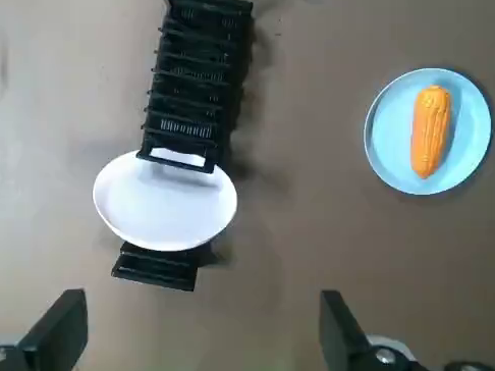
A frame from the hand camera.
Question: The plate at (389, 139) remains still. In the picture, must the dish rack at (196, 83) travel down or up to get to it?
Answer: Down.

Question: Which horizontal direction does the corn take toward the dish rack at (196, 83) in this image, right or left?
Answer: Left.

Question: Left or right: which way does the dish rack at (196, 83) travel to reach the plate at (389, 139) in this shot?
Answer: Right.

